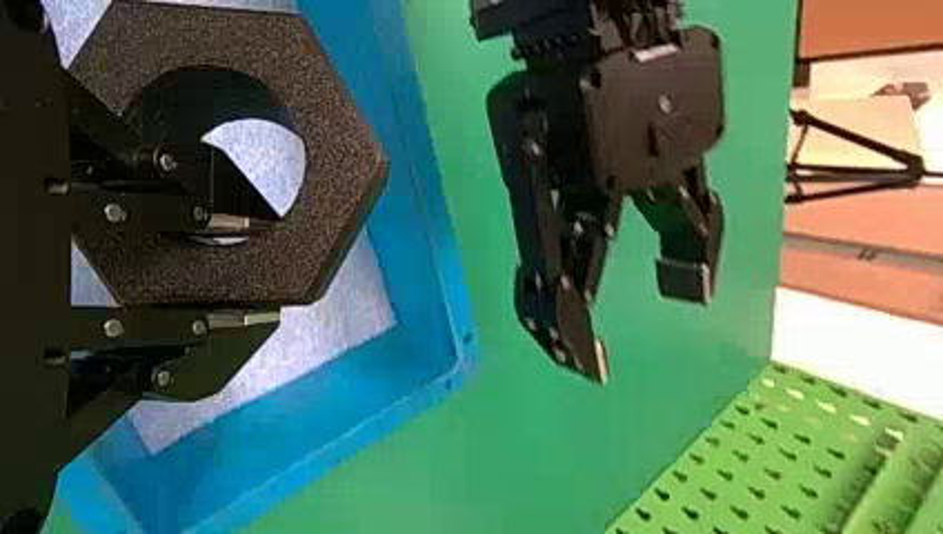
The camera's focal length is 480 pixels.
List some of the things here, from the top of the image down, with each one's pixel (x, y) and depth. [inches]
- green perforated basket: [797, 452]; 30.8 in
- blue plastic tray: [223, 475]; 11.4 in

